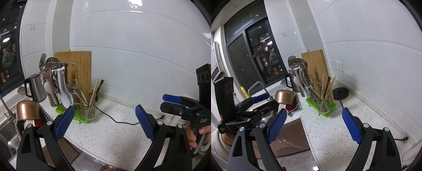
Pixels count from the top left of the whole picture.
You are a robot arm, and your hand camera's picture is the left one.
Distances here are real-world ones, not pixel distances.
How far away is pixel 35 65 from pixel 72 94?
613mm

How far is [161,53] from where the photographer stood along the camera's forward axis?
37.6 centimetres

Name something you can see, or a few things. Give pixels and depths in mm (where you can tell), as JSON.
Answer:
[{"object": "chopsticks", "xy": [94, 94], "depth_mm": 369}, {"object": "wire cup", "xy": [88, 110]}]

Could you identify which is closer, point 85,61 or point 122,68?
point 85,61

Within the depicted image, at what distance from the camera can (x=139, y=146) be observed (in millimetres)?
333

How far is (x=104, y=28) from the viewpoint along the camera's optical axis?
0.472m

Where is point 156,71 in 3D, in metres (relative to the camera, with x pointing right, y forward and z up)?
(0.333, 0.438, 0.093)

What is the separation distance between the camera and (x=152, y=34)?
35.0cm

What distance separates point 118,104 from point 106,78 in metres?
0.237

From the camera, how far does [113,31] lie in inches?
18.10

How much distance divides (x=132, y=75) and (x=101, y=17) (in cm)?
49.5

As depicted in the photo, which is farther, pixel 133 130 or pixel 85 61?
pixel 133 130

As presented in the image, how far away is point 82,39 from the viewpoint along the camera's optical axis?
0.592 m

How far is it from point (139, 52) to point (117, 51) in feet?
0.496

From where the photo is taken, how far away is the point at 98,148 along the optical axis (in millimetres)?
335

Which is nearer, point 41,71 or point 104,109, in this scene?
point 41,71

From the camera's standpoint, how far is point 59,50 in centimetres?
60.6

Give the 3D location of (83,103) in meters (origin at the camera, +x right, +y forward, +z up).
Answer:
(-0.105, 0.393, -0.092)
